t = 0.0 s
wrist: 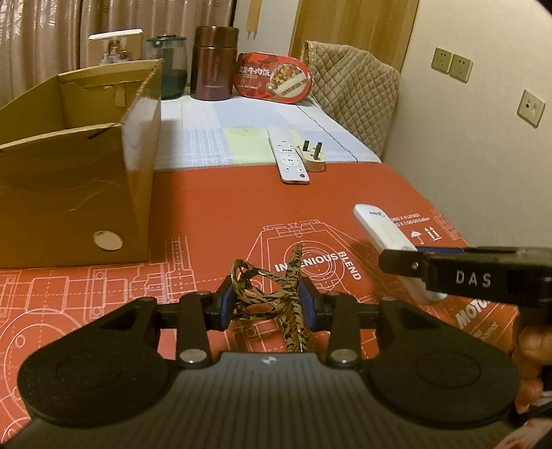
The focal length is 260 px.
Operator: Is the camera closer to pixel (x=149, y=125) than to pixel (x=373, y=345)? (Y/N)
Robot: N.
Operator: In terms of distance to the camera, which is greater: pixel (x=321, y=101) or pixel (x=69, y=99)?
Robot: Pixel (x=321, y=101).
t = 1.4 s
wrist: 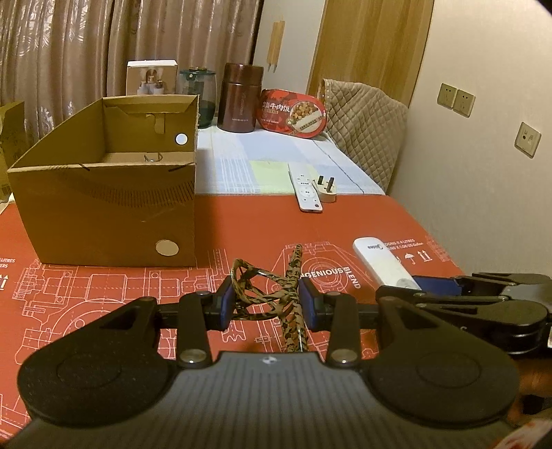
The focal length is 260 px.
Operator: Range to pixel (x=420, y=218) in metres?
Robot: Approximately 0.956 m.
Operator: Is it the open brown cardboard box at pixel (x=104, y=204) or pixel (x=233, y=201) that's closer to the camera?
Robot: The open brown cardboard box at pixel (x=104, y=204).
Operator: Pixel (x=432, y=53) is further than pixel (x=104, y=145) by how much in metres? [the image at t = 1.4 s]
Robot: Approximately 0.284 m.
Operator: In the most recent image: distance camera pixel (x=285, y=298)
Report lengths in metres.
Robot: Approximately 0.139 m.
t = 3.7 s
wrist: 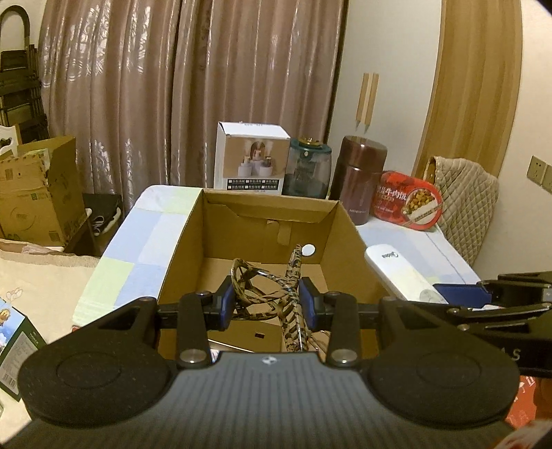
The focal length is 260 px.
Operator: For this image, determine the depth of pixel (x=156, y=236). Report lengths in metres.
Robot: Approximately 0.457 m.
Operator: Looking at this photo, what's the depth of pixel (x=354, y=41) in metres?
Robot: Approximately 1.009 m.
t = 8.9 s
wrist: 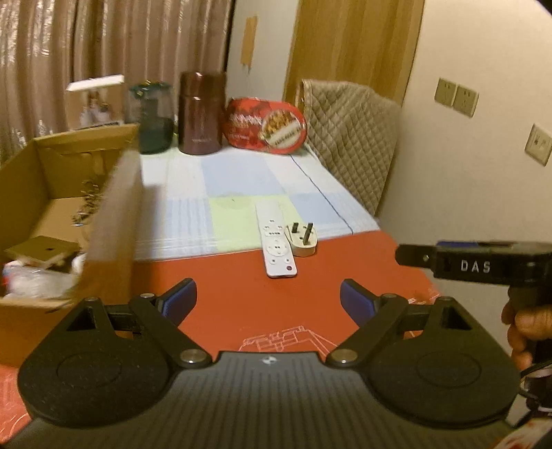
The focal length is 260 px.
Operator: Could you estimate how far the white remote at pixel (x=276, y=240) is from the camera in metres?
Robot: Approximately 0.358 m.
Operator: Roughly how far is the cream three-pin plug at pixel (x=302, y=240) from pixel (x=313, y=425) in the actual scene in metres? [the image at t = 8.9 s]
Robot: Approximately 0.325 m.
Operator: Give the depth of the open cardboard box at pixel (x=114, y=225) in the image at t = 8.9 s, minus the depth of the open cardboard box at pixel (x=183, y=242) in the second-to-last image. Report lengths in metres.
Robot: -0.050 m.
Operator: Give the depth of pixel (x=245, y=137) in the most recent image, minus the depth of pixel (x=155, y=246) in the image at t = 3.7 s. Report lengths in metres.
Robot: 0.183 m.
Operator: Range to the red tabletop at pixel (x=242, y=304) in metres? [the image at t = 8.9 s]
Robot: Approximately 0.283 m.
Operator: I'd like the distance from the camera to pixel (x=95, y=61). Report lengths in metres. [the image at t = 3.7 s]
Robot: Approximately 1.004 m.
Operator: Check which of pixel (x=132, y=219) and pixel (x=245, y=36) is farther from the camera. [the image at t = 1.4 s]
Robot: Pixel (x=245, y=36).
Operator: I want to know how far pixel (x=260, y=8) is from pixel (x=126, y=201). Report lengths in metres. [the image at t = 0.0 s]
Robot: Approximately 1.065 m.
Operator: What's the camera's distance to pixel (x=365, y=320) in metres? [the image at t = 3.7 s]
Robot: Approximately 0.095 m.
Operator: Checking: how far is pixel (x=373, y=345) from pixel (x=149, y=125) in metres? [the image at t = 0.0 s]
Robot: Approximately 0.322 m.
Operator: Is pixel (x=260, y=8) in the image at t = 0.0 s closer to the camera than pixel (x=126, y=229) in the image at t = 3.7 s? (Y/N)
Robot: N.
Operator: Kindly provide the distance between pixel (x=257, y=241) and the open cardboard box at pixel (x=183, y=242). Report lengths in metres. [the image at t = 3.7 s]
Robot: Approximately 0.162 m.
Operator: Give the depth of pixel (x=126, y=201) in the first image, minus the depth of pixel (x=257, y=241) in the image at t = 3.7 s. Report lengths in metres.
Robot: -0.248 m.
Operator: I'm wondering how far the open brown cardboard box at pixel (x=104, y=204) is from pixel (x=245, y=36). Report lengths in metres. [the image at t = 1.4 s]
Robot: Approximately 1.519 m.
